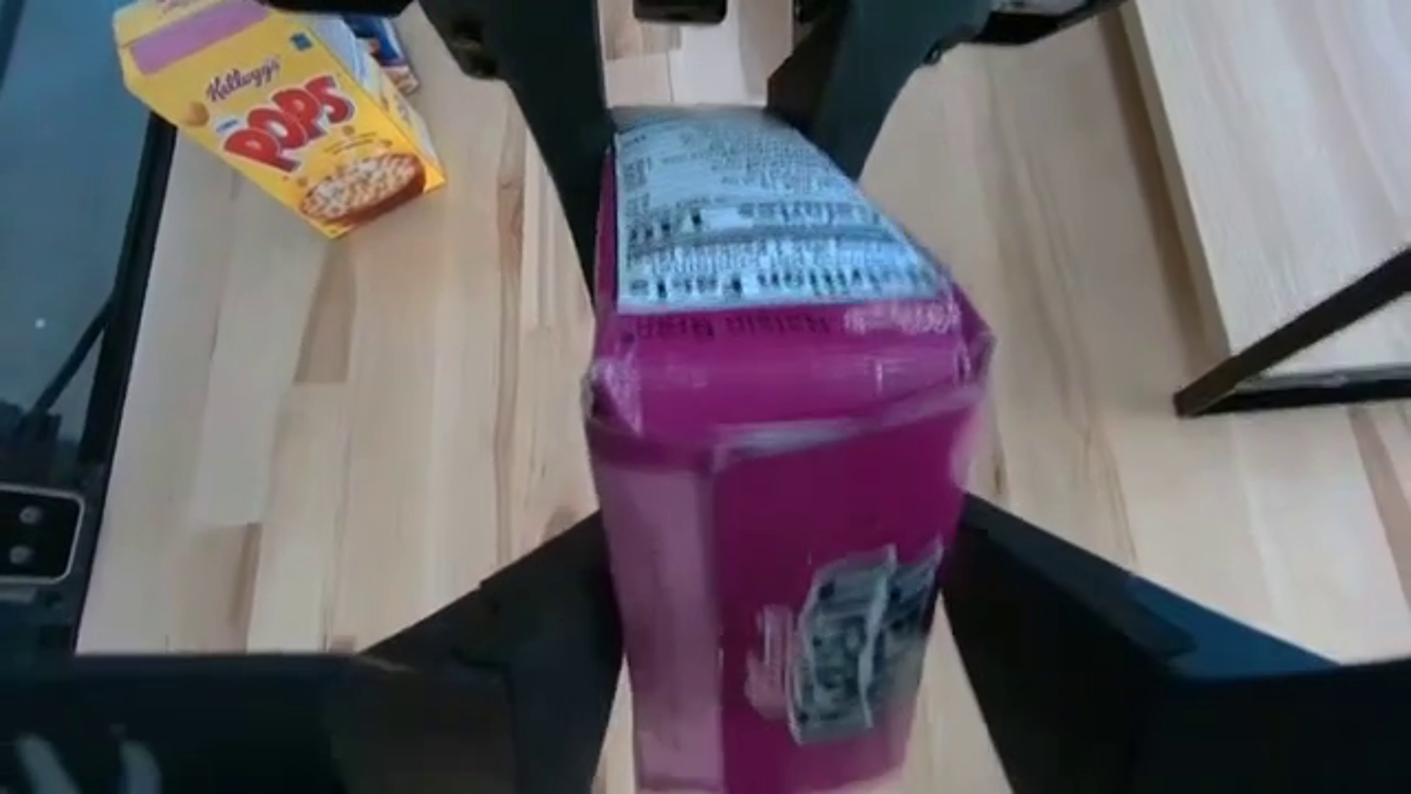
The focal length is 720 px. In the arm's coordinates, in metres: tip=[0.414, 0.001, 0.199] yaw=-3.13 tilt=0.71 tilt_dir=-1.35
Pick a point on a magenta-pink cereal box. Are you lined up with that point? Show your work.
Magenta-pink cereal box: at (790, 345)
Where the gripper would land if lowered vertically: (788, 519)
Offset right in the image ≈ 0.005 m
Offset up in the image ≈ 0.007 m
Image right, in the arm's axes = (cos(yaw), sin(yaw)) = (cos(-3.13), sin(-3.13)) = (-1.000, -0.012)
Image up, in the arm's axes = (-sin(yaw), cos(yaw)) = (0.012, -1.000)
Move = offset right × image right + offset up × image up = 0.005 × (-1.000, -0.012) + 0.007 × (0.012, -1.000) = (-0.005, -0.007) m
New position = tip + move = (0.414, 0.001) + (-0.005, -0.007) = (0.409, -0.006) m
Length of the move = √((-0.005)² + (-0.007)²) = 0.009 m
Lined up (within 0.02 m)? 0.009 < 0.02, so yes
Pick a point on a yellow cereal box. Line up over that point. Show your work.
Yellow cereal box: at (261, 78)
Where the gripper would land if lowered vertically: (788, 519)
Offset right in the image ≈ -0.223 m
Offset up in the image ≈ 0.205 m
Image right, in the arm's axes = (cos(yaw), sin(yaw)) = (cos(-3.13), sin(-3.13)) = (-1.000, -0.012)
Image up, in the arm's axes = (-sin(yaw), cos(yaw)) = (0.012, -1.000)
Move = offset right × image right + offset up × image up = -0.223 × (-1.000, -0.012) + 0.205 × (0.012, -1.000) = (0.225, -0.202) m
New position = tip + move = (0.414, 0.001) + (0.225, -0.202) = (0.639, -0.201) m
Length of the move = √(0.225² + (-0.202)²) = 0.302 m
Lined up before moving (within 0.02 m)? 0.302 ≥ 0.02, so no
